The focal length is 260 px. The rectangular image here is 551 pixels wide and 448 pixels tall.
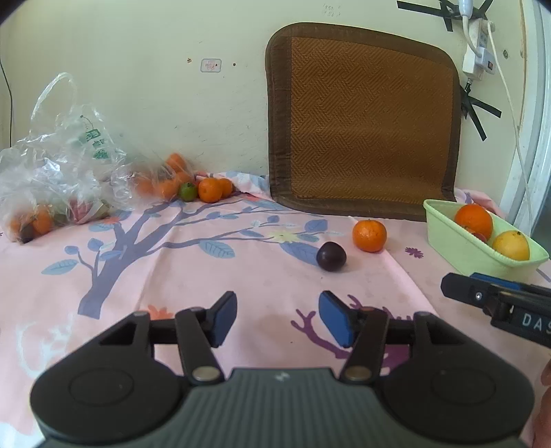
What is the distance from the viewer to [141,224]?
0.280 metres

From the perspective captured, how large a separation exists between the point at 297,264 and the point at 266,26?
0.379m

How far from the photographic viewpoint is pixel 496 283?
0.123m

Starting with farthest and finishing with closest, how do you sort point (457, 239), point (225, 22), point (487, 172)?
1. point (487, 172)
2. point (225, 22)
3. point (457, 239)

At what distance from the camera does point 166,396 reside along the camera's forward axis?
1.90 inches

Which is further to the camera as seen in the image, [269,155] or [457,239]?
[269,155]

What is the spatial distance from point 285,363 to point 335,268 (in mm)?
112

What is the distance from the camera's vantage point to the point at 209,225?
0.981ft

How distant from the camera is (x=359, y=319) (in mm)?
100

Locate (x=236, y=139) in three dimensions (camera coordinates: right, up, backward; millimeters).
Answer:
(-77, 167, -413)

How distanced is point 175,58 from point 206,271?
36.4 centimetres

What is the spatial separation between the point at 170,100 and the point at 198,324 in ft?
1.354

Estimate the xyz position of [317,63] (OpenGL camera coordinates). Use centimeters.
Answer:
(5.7, 27.8, -34.3)

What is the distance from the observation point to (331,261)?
0.761ft

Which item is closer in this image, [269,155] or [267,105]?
[267,105]

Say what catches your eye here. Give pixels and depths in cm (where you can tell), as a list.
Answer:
- plastic bag (59,178)
- dark purple plum (331,256): 23.2 cm
- orange tangerine (370,235): 26.6 cm
- mat (365,120): 39.4 cm

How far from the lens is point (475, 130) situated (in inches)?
16.59

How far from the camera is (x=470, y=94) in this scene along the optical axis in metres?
0.379
